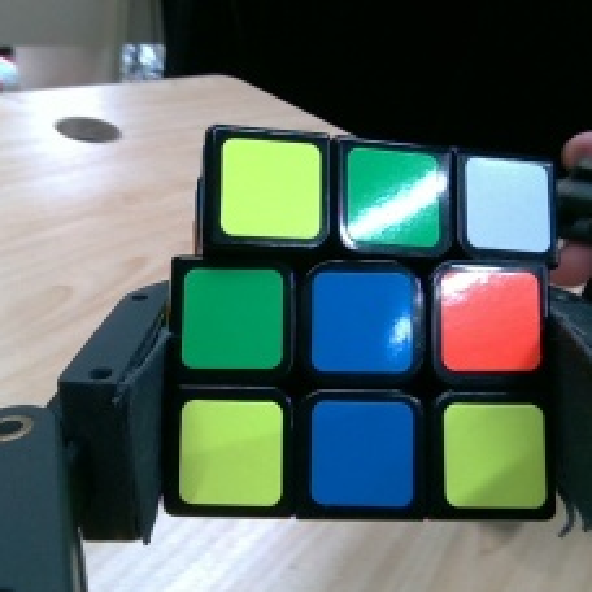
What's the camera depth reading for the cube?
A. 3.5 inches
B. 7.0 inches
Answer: A
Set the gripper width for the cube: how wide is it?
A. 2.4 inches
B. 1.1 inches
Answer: A
